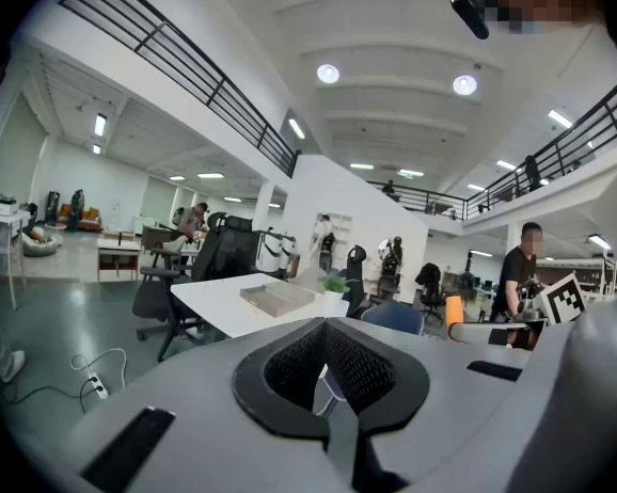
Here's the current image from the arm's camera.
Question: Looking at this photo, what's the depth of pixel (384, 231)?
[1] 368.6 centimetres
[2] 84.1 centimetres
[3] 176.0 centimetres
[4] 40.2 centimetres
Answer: 1

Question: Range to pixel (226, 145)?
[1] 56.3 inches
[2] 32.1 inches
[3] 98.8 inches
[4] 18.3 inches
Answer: 3

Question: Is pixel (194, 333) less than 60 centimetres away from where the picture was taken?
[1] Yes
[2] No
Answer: 2

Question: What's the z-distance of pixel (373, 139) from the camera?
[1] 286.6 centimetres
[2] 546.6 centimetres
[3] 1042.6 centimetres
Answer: 2

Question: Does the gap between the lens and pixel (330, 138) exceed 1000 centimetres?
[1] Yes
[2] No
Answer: 2

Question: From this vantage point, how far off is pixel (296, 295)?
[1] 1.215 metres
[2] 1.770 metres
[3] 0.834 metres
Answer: 3

